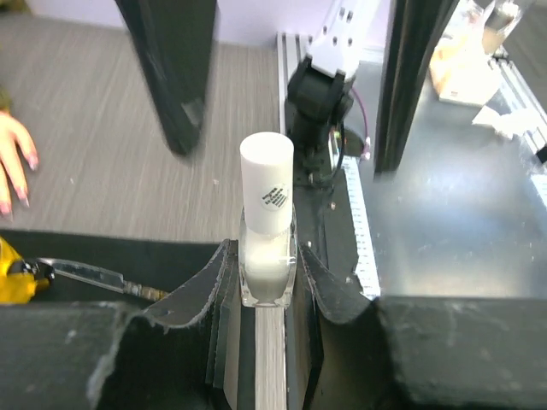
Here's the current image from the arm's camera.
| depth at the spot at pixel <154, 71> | 0.085 m |
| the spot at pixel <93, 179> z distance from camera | 0.457 m |
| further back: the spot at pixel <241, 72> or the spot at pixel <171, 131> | the spot at pixel <241, 72> |
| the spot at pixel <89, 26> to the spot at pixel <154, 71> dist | 0.710 m |
